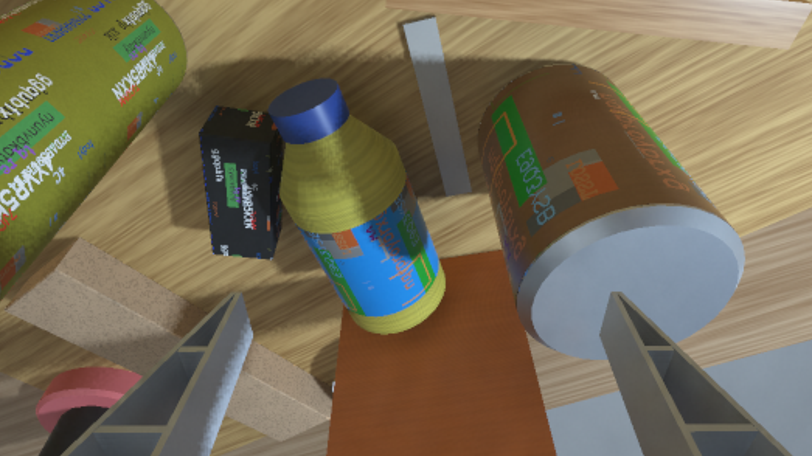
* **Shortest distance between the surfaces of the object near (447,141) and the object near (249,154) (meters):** 0.067
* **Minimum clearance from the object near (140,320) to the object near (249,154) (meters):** 0.071
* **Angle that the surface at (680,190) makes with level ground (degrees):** 90
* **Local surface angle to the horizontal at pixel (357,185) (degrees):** 42
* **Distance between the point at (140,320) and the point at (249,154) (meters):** 0.142
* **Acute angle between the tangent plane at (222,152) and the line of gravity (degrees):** 90
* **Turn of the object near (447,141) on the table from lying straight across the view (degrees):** 76
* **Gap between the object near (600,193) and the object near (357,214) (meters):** 0.034
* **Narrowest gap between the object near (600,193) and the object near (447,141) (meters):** 0.007
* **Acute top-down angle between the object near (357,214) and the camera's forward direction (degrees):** 16
